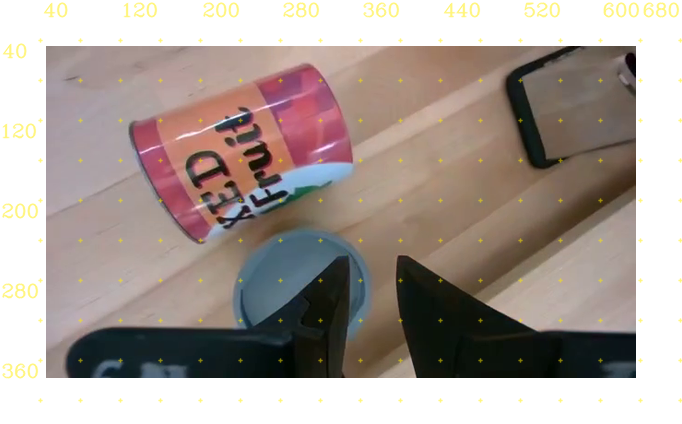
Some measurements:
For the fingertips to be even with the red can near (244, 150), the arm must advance 2.8 centimeters.
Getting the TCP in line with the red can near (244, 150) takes 5.1 centimeters to the left and 3.8 centimeters up.
